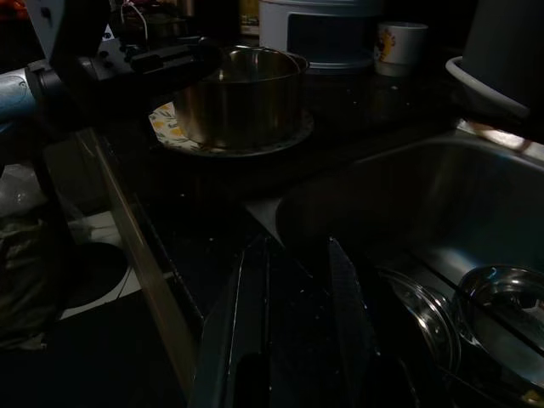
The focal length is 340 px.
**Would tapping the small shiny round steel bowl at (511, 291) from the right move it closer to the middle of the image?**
Yes.

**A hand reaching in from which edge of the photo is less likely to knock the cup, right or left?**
Left.

